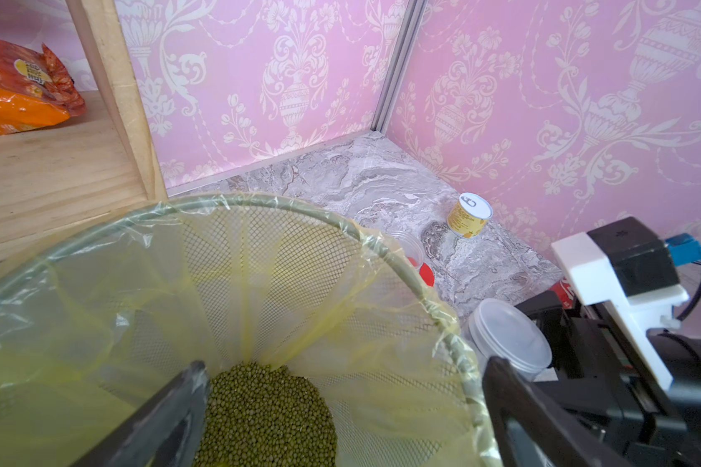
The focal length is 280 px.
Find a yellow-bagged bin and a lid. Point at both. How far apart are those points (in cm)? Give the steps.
Yellow-bagged bin: pixel (226, 280), depth ≈ 22.0 cm
Lid: pixel (474, 203), depth ≈ 60.9 cm
Offset in the image plane ≈ 37.5 cm
Depth offset = 60.9 - 22.0 = 38.9 cm
Straight-line distance = √(offset in the image plane² + depth offset²) = √(37.5² + 38.9²) = 54.0 cm
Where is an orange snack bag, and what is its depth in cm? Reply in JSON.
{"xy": [20, 85], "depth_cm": 24.6}
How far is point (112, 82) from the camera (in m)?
0.173
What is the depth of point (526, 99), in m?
0.610
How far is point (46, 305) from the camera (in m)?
0.132
